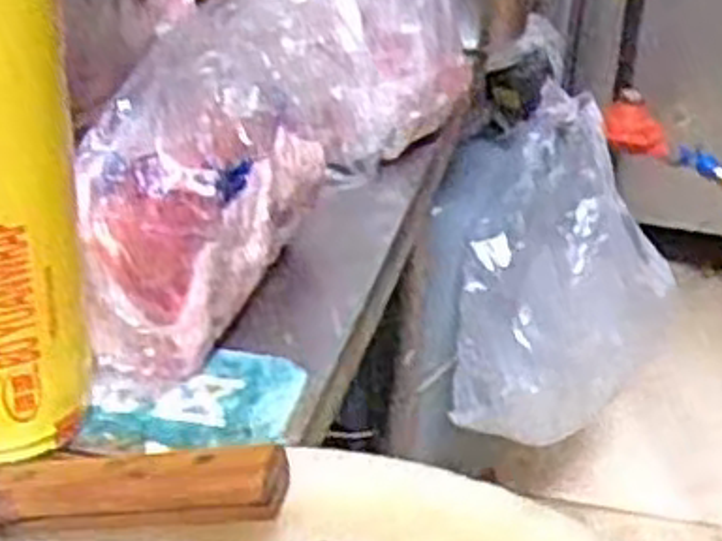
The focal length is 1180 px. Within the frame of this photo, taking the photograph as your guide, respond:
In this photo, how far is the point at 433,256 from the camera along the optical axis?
4.585 feet

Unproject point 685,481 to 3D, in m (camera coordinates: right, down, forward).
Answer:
(0.466, 0.304, 1.686)

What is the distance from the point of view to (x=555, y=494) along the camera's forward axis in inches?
67.21

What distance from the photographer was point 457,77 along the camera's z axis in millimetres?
856

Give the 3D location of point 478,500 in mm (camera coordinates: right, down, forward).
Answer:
(49, 96, 496)

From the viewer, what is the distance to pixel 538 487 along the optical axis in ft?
5.589

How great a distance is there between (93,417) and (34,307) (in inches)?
3.04

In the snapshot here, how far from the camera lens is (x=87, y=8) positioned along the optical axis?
28.16 inches

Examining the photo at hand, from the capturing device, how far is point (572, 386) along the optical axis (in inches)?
52.64

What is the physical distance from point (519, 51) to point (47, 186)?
853 mm

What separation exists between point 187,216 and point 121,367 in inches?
3.40

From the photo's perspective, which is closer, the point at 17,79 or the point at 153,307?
the point at 17,79

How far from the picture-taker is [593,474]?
1.703 m

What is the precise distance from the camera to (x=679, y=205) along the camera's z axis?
192.5 cm

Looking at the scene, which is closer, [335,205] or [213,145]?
[213,145]

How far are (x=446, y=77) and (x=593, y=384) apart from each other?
620 mm

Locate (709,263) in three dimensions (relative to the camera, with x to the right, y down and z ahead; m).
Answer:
(0.662, -0.012, 2.211)

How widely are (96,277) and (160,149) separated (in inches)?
2.75

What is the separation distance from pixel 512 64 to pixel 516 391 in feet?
1.222

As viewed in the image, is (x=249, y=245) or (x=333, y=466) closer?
(x=333, y=466)

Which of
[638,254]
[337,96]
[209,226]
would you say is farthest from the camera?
[638,254]

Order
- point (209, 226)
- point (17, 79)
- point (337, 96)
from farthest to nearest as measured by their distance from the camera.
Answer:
point (337, 96), point (209, 226), point (17, 79)

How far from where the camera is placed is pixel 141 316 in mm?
595
